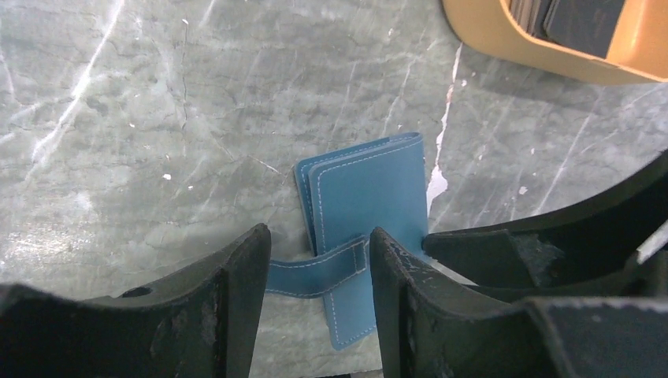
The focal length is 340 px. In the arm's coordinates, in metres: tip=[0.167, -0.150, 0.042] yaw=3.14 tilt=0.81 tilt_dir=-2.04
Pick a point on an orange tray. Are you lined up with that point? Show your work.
Orange tray: pixel (504, 43)
Going straight down, the gripper lands at: (292, 211)
Gap right in the picture: about 0.106 m
Gap up in the picture: about 0.089 m
Picture right, in the arm's axes = (cos(yaw), sin(yaw)) = (cos(3.14), sin(3.14)) = (-1.000, 0.002)
Picture up, in the arm's axes = (-sin(yaw), cos(yaw)) = (-0.002, -1.000)
Move = gap right * picture right + gap up * picture up = 0.106 * (-1.000, 0.002) + 0.089 * (-0.002, -1.000) = (-0.106, -0.089) m
Target = tip + move = (0.167, -0.150) + (-0.106, -0.089) = (0.061, -0.239) m
Length of the move = sqrt((-0.106)^2 + (-0.089)^2) = 0.138 m
Lined up (within 0.02 m)? 0.138 >= 0.02, so no
